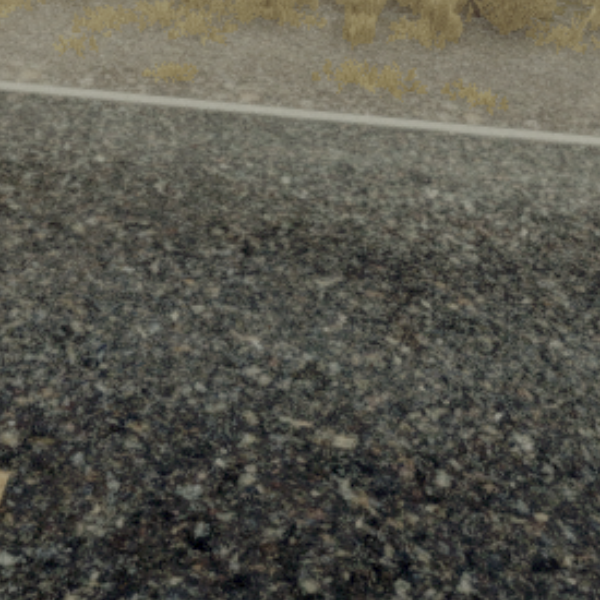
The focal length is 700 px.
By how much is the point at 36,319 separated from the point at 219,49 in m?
4.06

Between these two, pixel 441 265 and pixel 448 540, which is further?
pixel 441 265

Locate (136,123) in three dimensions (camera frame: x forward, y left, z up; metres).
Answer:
(5.29, 1.30, 1.41)

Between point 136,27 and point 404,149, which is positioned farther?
point 136,27

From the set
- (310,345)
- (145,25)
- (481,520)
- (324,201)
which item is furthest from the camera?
(145,25)

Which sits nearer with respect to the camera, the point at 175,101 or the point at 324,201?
the point at 324,201

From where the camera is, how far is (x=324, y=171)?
508 centimetres

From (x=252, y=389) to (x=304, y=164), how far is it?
2141 millimetres

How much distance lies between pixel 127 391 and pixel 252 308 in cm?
88

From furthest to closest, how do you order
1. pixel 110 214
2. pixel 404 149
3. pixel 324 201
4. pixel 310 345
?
pixel 404 149 > pixel 324 201 > pixel 110 214 > pixel 310 345

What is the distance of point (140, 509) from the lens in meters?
3.04

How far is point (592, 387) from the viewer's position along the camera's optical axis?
3.89m

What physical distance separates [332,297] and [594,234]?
78.6 inches

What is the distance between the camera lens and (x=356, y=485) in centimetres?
328

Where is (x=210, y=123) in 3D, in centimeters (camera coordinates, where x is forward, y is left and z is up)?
(542, 73, 143)

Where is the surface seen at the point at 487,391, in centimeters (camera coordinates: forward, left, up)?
(377, -94, -45)

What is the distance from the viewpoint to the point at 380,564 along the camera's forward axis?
3045 mm

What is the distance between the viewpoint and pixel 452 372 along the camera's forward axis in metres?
3.83

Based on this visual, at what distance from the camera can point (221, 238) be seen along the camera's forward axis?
4.37m

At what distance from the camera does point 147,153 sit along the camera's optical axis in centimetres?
498

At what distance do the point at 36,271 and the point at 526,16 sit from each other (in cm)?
605

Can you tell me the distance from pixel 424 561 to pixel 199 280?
1.90 m

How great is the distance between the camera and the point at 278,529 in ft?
10.1
